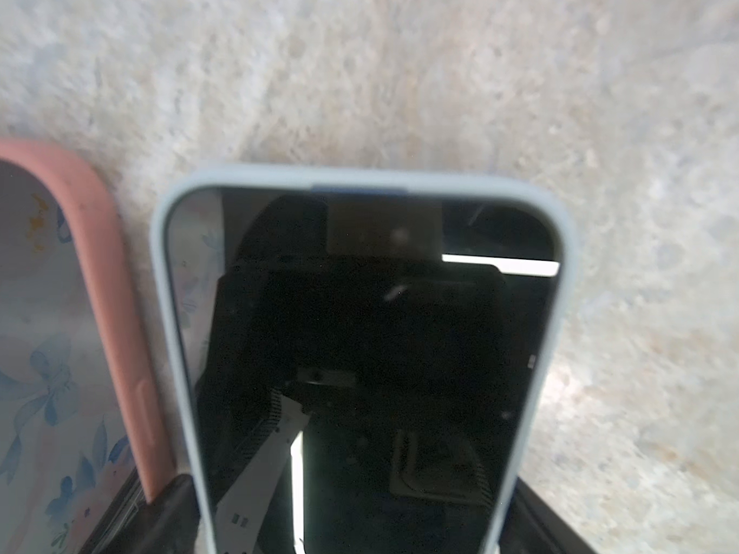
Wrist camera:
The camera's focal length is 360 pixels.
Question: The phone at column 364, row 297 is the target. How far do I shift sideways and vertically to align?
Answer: The offset is 0.2 inches right and 2.2 inches up.

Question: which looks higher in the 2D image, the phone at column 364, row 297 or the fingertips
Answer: The phone at column 364, row 297 is higher in the 2D image.

